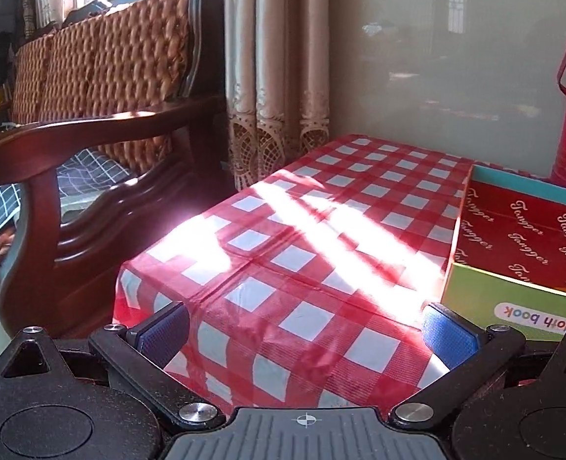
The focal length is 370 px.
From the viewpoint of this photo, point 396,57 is 0.630m away.
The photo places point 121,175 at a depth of 0.823m.
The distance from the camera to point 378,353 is 0.243m.
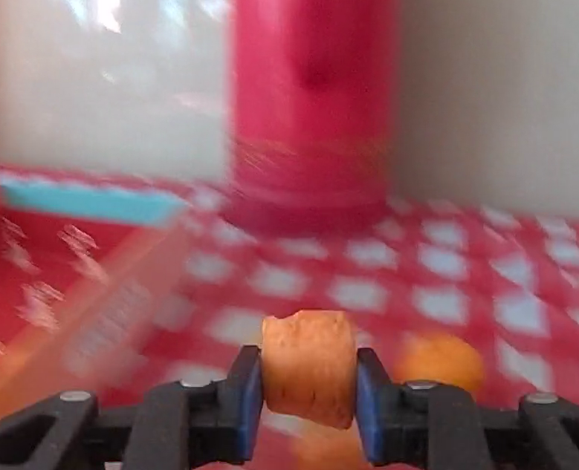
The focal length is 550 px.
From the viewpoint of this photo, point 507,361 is 0.281m away.
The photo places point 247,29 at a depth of 0.415m.
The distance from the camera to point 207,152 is 0.608m.
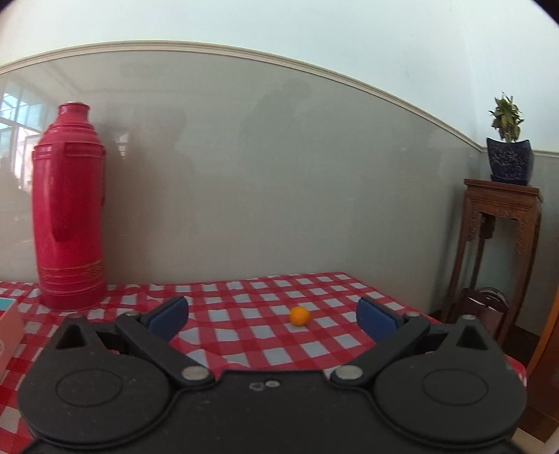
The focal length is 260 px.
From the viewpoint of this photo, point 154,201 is 0.500m away.
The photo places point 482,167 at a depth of 0.966m.
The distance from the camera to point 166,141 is 0.486m.
